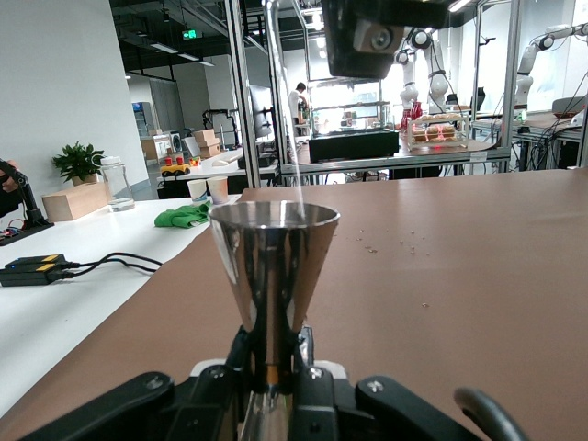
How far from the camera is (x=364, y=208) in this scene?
0.999m

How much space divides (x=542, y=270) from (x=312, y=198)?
701 millimetres

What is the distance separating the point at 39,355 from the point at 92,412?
49.8 cm

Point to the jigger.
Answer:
(272, 268)

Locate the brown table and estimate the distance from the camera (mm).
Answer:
(477, 276), 561 mm

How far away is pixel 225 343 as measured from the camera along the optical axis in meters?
0.455

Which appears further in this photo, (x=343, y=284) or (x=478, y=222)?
(x=478, y=222)

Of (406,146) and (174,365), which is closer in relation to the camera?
(174,365)

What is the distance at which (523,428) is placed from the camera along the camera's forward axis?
30.0 centimetres

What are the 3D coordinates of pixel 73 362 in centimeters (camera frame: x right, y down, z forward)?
(-28.1, 17.3, 44.4)

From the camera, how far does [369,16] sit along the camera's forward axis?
0.743ft

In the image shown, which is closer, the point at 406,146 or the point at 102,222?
the point at 102,222

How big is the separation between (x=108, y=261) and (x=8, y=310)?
0.202 meters

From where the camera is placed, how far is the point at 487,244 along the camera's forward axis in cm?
67.2

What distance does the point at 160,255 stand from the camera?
2.671 feet

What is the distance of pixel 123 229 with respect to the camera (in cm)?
105.8

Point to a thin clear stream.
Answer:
[294, 152]

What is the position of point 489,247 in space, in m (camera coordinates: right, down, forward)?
(0.360, 0.043, 0.662)

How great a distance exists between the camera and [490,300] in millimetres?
491

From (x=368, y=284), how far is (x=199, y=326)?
26.6cm
